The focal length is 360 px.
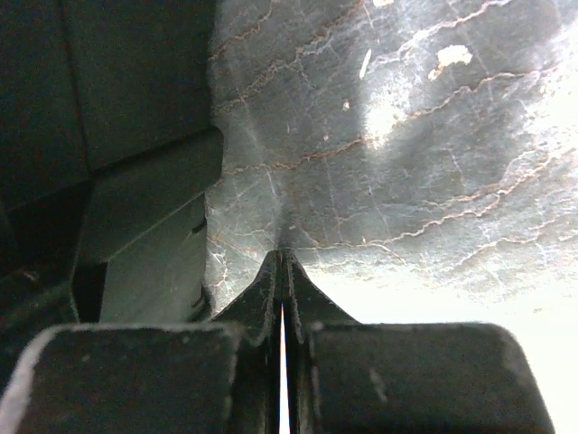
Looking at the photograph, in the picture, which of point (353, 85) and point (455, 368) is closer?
point (455, 368)

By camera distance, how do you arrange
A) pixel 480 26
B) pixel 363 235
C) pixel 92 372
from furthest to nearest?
pixel 363 235
pixel 480 26
pixel 92 372

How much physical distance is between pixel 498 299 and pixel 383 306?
0.133 ft

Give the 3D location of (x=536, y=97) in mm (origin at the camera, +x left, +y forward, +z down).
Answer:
(-61, 86, -30)

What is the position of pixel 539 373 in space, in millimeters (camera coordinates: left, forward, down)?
(-86, 119, 53)

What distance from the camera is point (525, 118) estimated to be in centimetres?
8.9

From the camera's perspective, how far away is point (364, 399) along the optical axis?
0.100 ft

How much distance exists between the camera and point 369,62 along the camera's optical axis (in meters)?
0.101

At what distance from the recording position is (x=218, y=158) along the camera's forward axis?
0.141 metres

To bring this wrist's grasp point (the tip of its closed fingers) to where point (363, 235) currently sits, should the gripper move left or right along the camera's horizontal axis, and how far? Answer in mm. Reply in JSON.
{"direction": "right", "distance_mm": 30}

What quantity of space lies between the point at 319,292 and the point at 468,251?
5.1 cm

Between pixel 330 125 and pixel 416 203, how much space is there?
3.8 cm

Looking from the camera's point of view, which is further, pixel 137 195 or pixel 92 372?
pixel 137 195

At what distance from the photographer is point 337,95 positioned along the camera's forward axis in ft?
0.361

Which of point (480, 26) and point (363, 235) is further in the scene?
point (363, 235)

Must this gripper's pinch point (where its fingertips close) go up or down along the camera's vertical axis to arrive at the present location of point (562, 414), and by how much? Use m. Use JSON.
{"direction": "down", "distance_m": 0.051}

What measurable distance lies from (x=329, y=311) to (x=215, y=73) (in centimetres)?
9.3

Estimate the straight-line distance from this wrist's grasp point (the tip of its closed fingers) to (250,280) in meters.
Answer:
0.031

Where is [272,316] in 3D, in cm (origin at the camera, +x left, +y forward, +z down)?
(0.4, 8.4, 2.3)

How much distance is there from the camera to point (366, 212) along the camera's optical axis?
0.407ft

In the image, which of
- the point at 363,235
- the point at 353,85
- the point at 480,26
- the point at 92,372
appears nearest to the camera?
the point at 92,372

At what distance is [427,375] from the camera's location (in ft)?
0.103

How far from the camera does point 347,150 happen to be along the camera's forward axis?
0.117 meters

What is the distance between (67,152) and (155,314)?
7.9 cm

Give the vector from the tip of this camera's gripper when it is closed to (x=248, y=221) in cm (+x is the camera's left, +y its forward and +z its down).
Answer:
(1.5, 0.5, -1.6)

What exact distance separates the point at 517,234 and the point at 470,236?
12 mm

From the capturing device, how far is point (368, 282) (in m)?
0.138
